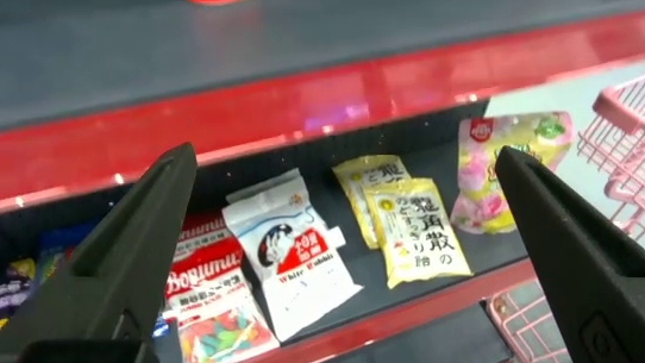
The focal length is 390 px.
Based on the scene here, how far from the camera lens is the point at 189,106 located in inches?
8.65

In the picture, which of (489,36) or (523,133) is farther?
(523,133)

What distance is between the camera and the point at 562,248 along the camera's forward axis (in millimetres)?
97

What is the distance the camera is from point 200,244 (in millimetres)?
586

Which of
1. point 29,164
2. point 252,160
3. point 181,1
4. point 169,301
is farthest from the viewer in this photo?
point 252,160

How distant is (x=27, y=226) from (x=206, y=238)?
267 mm

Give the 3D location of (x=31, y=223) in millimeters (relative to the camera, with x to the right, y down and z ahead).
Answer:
(-439, 63, 583)

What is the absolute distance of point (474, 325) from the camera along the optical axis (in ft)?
3.065

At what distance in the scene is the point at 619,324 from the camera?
0.078m

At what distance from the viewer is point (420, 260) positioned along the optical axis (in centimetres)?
58.7

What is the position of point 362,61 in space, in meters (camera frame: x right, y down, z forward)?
(0.025, -0.075, 0.243)

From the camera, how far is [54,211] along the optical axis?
0.584m

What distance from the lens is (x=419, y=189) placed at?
2.215ft

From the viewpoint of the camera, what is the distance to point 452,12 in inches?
11.17

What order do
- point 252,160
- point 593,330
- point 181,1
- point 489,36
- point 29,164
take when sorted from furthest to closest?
point 252,160, point 181,1, point 489,36, point 29,164, point 593,330

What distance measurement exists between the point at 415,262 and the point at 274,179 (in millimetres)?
271

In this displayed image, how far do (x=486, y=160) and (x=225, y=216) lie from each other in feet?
1.285

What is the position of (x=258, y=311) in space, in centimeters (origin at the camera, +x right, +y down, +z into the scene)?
(-8.7, 17.7, 53.2)

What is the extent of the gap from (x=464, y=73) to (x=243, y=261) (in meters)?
0.433

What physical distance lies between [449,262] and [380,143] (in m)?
0.251

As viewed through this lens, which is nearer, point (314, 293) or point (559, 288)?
point (559, 288)

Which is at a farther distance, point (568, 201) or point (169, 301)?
point (169, 301)

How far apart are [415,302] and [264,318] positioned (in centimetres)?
21.8
